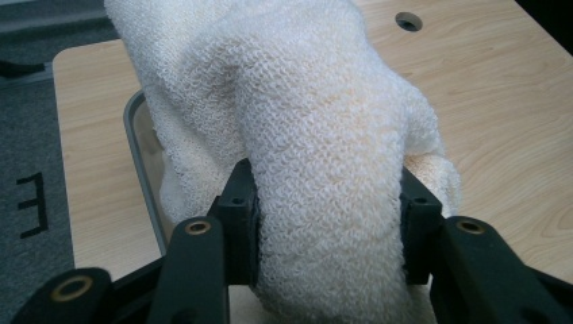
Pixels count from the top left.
Could you estimate how far the spot at (216, 273) is from the camera? roughly 0.056 m
How far is the spot at (216, 273) away from the spot at (530, 23)? roughly 0.724 m
What is the depth value of the spot at (530, 23)? roughly 0.538 m
